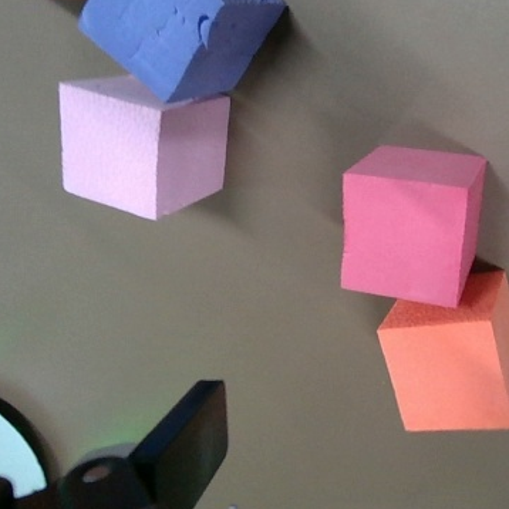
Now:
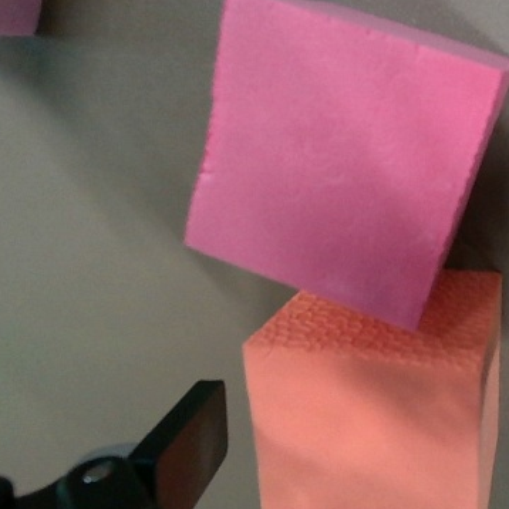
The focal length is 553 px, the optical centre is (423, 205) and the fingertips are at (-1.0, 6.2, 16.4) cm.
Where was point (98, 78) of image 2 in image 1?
[261, 203]
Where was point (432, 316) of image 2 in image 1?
[466, 299]
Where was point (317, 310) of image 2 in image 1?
[408, 307]
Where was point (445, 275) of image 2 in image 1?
[470, 277]
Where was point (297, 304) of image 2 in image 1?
[398, 307]
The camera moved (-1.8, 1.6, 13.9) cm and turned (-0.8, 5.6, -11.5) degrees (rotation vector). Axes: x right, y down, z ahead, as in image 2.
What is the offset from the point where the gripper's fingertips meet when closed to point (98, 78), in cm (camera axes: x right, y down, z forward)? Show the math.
In image 1: (261, 203)
Lens distortion: small
Corrected for the turn = (261, 203) rotated by (0.8, -5.6, 11.5) degrees = (205, 156)
Parallax in x = 205 - 98 = 107 px
Pixels from centre = 205 - 423 = -218 px
Depth = (focal length × move right - pixels from centre × move ahead) / parallax = (553 × (-1.8) - (-218) × 13.9) / 107 = (-995.4 - (-3030.2)) / 107 = 2034.8 / 107 = 19.0 cm
Right of the camera ≈ -11.3 cm
Down from the camera ≈ -4.4 cm
Offset = (right, down, depth) - fingertips = (-11.3, -4.4, 19.0) - (-1.0, 6.2, 16.4) = (-10.3, -10.6, 2.6) cm
Would closing now pinch that exact spot? no
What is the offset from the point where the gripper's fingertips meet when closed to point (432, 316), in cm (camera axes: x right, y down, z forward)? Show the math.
In image 1: (466, 299)
Lens distortion: small
Corrected for the turn = (466, 299) rotated by (0.8, -5.6, 11.5) degrees = (393, 292)
Parallax in x = 393 - 432 = -39 px
Pixels from centre = 393 - 423 = -30 px
Depth = (focal length × move right - pixels from centre × move ahead) / parallax = (553 × (-1.8) - (-30) × 13.9) / (-39) = (-995.4 - (-417)) / (-39) = -578.4 / (-39) = 14.8 cm
Right of the camera = (x - centre x) × depth / focal length = (432 - 423) × 14.8 / 553 = 0.2 cm
Down from the camera = (y - centre y) × depth / focal length = (316 - 205) × 14.8 / 553 = 3.0 cm
Offset = (right, down, depth) - fingertips = (0.2, 3.0, 14.8) - (-1.0, 6.2, 16.4) = (1.2, -3.2, -1.6) cm
Would closing now pinch that exact spot? no
